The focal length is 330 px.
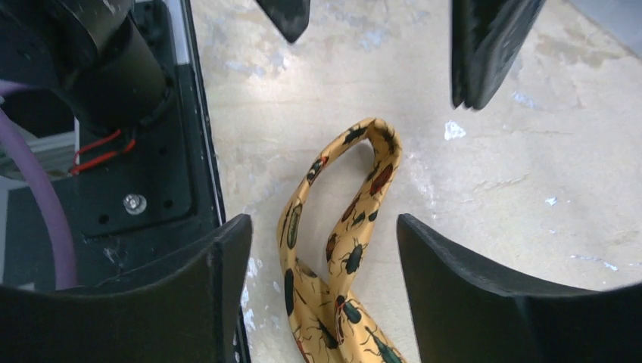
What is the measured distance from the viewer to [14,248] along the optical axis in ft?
0.668

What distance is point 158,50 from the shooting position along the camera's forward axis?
26.1 centimetres

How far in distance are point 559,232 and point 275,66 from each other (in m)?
0.246

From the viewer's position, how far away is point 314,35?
28.4 centimetres

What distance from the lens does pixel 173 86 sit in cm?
24.6

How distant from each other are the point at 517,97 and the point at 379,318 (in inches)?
8.16

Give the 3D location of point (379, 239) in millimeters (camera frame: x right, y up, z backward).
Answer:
(35, -35, -220)

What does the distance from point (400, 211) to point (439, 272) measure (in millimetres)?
133

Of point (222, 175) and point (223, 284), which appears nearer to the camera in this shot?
point (223, 284)

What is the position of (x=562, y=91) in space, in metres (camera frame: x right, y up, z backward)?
(0.195, 0.080, -0.270)

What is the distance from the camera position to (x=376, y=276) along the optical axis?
8.33 inches

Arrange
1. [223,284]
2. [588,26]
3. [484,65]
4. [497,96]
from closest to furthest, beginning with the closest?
[484,65] < [223,284] < [497,96] < [588,26]

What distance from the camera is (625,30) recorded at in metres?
0.288

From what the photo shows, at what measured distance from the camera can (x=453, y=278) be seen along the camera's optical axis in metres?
0.086

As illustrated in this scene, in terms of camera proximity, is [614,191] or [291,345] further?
[614,191]

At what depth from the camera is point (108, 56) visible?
0.179 metres

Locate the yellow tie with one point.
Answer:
(359, 215)

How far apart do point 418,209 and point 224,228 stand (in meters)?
0.147
